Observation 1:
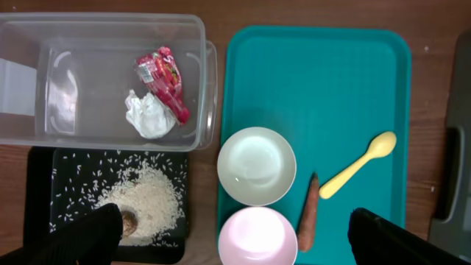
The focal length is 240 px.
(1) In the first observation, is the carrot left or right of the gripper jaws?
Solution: right
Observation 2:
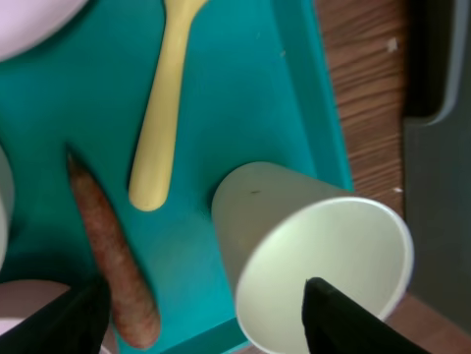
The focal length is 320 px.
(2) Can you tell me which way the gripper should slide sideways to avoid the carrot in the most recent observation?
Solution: right
